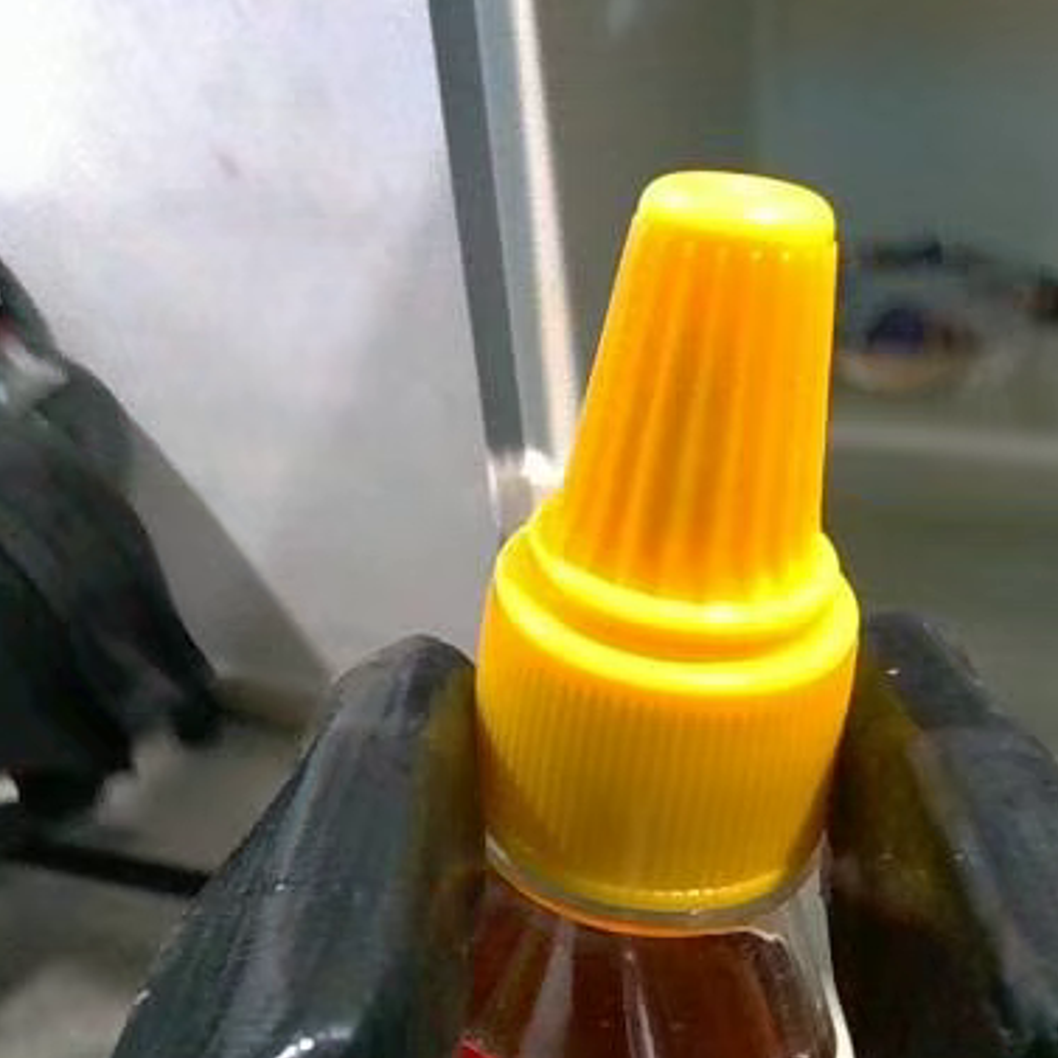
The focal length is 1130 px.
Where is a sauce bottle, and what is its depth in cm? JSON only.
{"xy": [666, 658], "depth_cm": 7.2}
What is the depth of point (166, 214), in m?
0.99
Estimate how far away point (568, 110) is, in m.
0.44
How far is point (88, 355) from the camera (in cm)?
112.0
